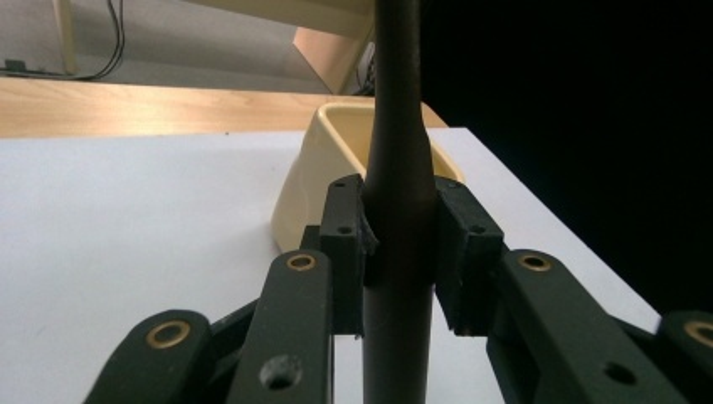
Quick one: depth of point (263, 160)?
33.6 cm.
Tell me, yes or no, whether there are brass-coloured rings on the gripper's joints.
Yes, there are brass-coloured rings on the gripper's joints.
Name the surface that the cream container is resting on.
a white tabletop or sheet
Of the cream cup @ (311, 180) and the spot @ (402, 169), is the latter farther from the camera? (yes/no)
no
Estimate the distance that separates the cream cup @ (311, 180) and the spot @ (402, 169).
13.8 cm or so.
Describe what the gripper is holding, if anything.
a dark, rod-like object
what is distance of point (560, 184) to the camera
Estimated at 111.4 cm.
